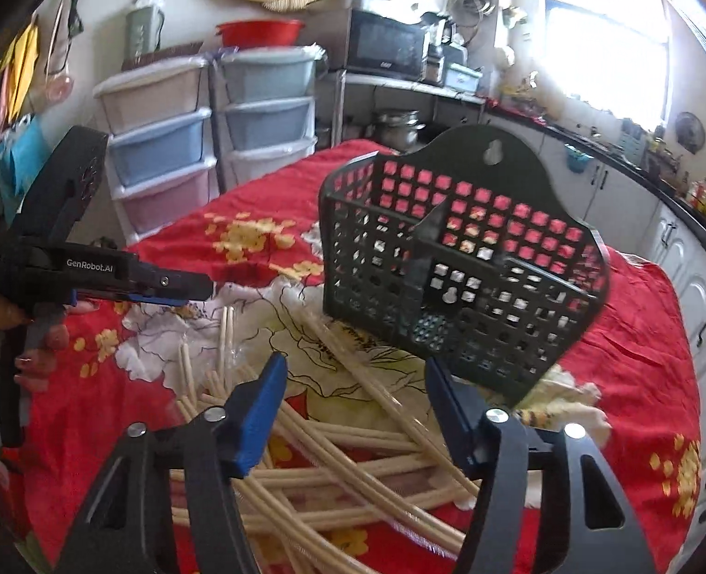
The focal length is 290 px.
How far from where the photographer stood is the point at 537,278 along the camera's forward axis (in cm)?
12.4

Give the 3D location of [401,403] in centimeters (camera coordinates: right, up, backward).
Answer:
(3.1, -7.4, -16.9)

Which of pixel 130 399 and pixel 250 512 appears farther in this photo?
pixel 130 399

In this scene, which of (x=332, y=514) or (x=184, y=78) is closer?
(x=332, y=514)

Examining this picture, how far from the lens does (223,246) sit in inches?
11.53

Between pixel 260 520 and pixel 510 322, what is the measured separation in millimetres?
177

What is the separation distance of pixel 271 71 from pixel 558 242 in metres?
0.868

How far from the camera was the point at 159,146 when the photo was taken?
58.6 centimetres

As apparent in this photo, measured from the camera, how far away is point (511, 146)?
152mm

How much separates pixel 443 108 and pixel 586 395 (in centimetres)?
203.3

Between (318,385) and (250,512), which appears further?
(318,385)

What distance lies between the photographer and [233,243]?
0.304 m

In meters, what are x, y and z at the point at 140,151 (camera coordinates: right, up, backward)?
(-0.585, 0.375, -0.551)

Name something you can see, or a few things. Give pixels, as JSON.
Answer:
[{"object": "black microwave", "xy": [388, 45]}, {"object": "black lattice caddy", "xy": [469, 280]}]

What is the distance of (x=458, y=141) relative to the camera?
0.559 ft

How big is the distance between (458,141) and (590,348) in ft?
0.754

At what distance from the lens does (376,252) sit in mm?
173

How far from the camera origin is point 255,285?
255 mm
